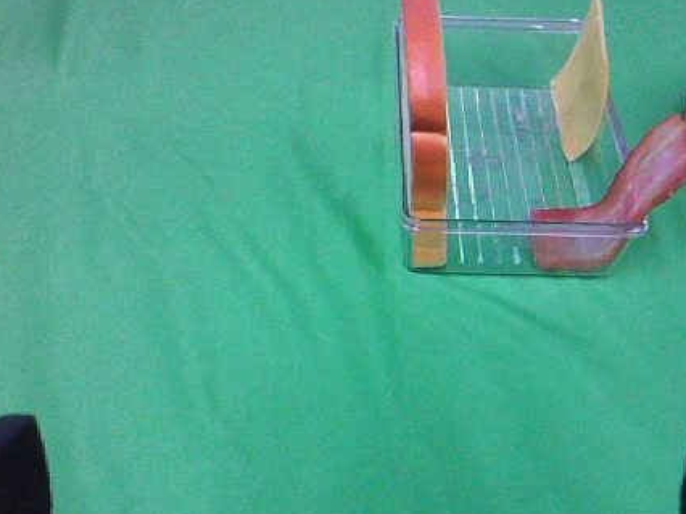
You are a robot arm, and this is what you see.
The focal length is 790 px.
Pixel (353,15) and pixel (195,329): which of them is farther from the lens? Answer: pixel (353,15)
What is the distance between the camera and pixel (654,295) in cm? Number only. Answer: 44.9
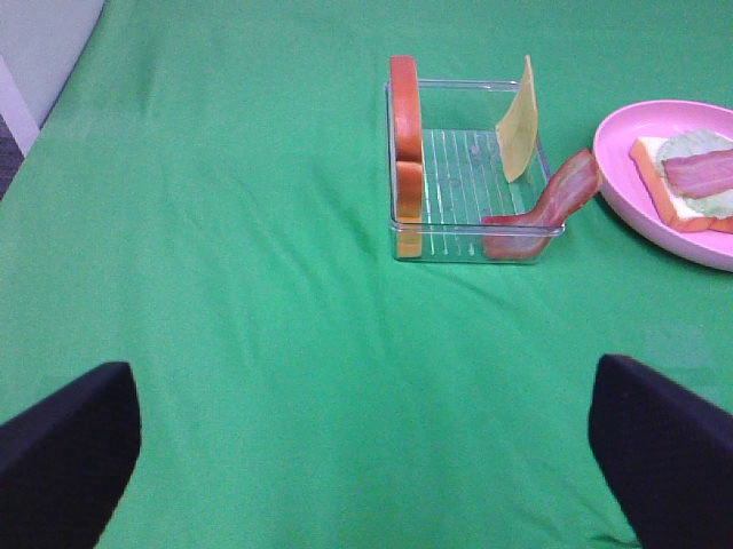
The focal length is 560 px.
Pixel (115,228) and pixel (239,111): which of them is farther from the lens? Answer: pixel (239,111)
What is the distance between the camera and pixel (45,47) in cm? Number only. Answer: 56.3
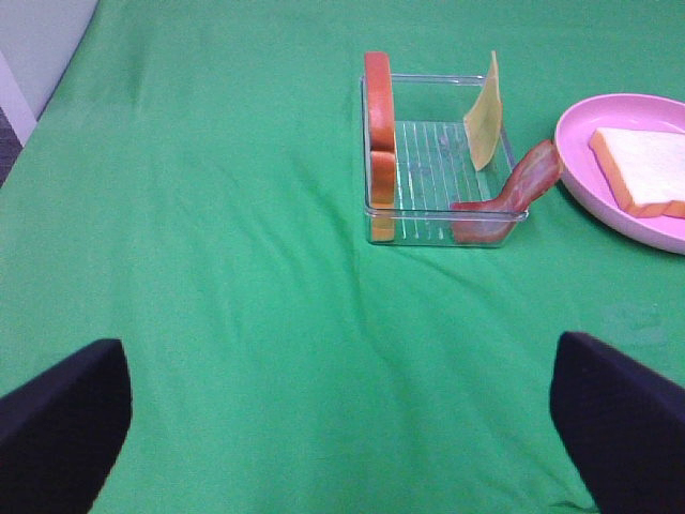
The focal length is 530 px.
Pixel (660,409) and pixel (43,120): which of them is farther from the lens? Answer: pixel (43,120)
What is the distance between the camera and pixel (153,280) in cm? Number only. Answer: 42.4
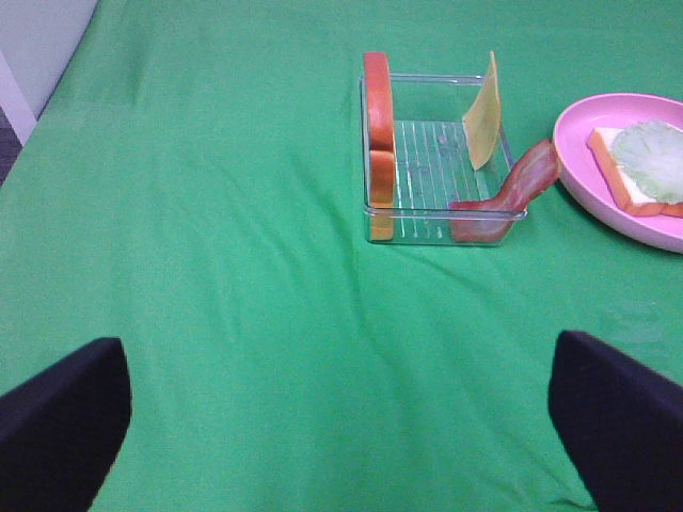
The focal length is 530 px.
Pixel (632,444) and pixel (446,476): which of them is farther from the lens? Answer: pixel (446,476)
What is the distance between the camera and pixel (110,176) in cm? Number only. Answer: 49.7
